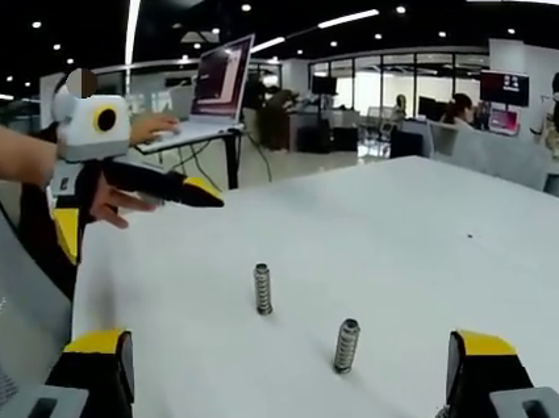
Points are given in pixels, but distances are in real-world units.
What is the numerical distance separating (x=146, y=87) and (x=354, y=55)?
4380 mm

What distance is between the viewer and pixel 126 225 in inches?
12.63

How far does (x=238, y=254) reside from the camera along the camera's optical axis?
0.398 m

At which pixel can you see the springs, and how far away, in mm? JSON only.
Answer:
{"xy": [347, 345], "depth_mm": 192}

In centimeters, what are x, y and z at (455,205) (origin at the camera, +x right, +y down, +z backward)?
(41.0, -1.0, -55.7)

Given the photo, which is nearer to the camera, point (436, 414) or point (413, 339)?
point (436, 414)

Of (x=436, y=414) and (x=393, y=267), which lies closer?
(x=436, y=414)

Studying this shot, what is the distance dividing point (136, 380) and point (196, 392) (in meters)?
0.058

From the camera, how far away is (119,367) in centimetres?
6.8

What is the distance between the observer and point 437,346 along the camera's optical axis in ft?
0.693

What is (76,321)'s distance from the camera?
0.243 metres

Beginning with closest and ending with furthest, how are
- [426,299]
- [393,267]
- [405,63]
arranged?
1. [426,299]
2. [393,267]
3. [405,63]

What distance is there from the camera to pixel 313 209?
554mm

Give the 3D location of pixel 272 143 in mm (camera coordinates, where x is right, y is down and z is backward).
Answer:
(-125, -1248, -5240)

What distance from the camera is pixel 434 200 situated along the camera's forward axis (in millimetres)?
588

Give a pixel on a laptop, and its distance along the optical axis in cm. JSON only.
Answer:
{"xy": [216, 83], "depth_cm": 76.1}

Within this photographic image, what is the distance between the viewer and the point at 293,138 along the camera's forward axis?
16.804 feet

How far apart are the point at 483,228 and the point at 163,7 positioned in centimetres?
498.5

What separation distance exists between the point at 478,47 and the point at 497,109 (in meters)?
2.232
